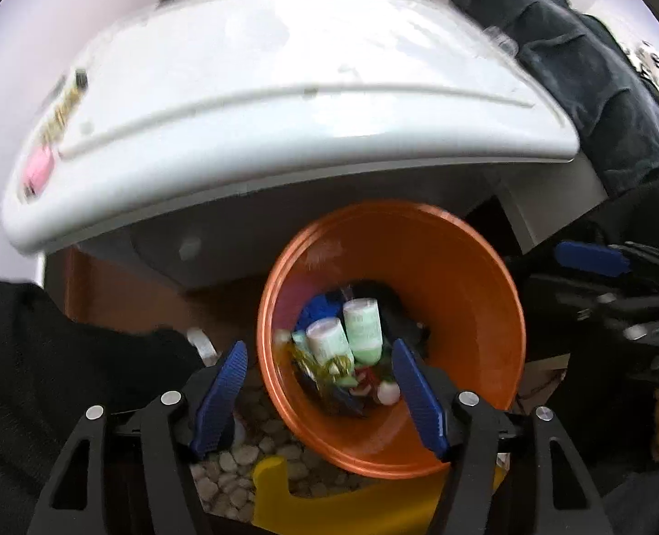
Would you say the surface at 382,93 lies more than 30 cm from where the camera is?
A. No
B. Yes
A
From this vantage point, how far off is the surface at 551,187?
A. 35.7 cm
B. 19.9 cm
A
I'm trying to figure out if the surface at 340,227 or the surface at 285,76 is closer to the camera. Which?
A. the surface at 340,227
B. the surface at 285,76
B
camera to the surface at 194,412 longer than camera to the surface at 275,142?
A. Yes
B. No
B
What's the camera's distance to the surface at 254,466?
A. 36.4 cm
B. 19.1 cm
A
Next, the distance between the surface at 382,93 and the surface at 340,227.
A. 19.7 cm
B. 12.1 cm
B
